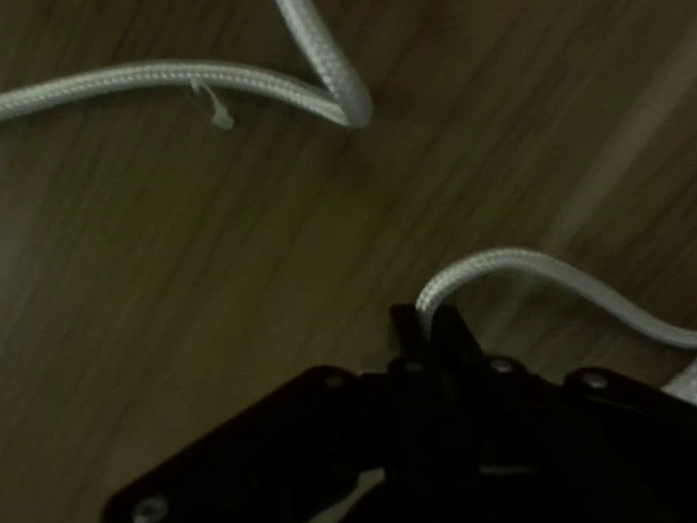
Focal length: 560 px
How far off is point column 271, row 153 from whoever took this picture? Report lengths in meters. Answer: ~0.166m
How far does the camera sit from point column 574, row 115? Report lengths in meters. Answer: ~0.170m
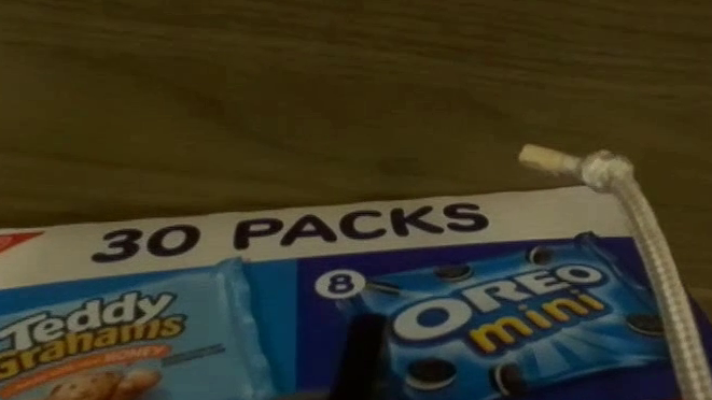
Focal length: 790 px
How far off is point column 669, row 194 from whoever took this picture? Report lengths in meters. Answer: ~0.293m
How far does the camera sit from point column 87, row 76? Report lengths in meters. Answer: ~0.267m
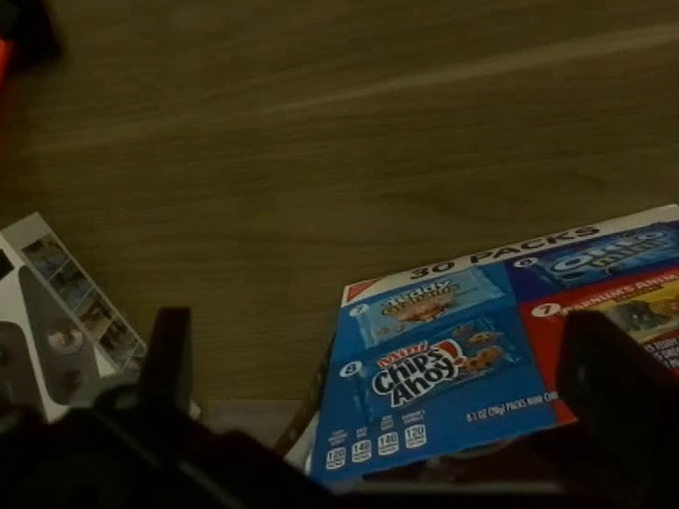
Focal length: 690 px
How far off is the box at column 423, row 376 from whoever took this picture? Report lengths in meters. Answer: ~0.375m
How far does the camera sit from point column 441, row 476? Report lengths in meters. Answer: ~0.560m
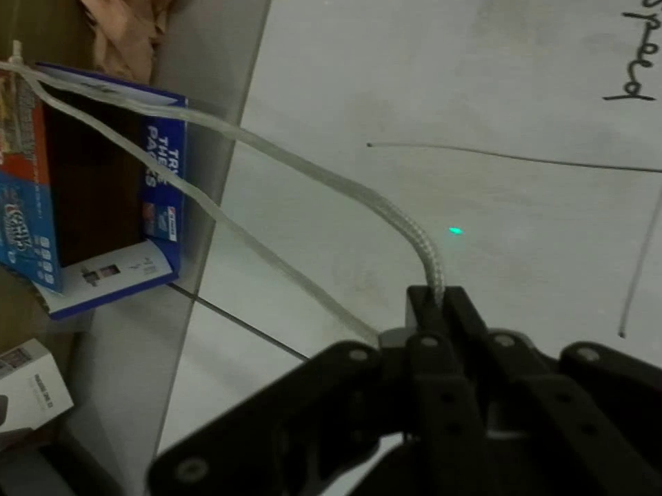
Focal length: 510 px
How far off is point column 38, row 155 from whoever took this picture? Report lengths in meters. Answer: ~0.507m
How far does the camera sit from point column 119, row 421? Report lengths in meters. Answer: ~0.801m
